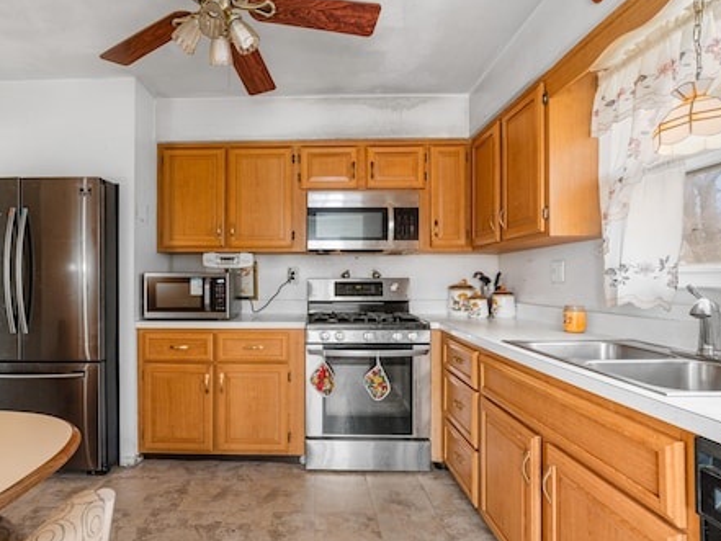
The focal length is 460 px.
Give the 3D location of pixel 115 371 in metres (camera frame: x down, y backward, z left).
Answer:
(0.64, -2.68, 1.54)

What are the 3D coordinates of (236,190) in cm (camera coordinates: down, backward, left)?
(-56, -312, 88)

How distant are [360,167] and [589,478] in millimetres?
2350

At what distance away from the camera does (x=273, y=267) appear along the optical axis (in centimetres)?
339

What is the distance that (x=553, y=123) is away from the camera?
7.10ft

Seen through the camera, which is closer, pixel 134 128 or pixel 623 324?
pixel 623 324

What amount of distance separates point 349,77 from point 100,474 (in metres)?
2.91

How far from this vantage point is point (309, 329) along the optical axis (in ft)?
8.97

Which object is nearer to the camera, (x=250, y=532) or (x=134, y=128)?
(x=250, y=532)

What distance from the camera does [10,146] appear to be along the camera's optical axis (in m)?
2.76

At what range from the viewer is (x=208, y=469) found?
8.85 feet

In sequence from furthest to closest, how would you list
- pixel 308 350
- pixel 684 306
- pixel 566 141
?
1. pixel 308 350
2. pixel 566 141
3. pixel 684 306

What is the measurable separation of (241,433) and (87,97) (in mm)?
2397

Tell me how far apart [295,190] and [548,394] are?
2141 mm

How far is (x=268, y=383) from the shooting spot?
279cm

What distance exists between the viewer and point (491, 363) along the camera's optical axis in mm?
2068

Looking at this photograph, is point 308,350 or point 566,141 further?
point 308,350

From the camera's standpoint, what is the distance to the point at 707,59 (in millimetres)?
1544

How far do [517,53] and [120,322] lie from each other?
2.80 meters

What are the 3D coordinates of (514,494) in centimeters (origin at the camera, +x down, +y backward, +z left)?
(85, -182, -57)

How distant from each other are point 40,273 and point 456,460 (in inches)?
102

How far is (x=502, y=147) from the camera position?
105 inches

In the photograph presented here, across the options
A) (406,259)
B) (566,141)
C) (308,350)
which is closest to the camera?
(566,141)
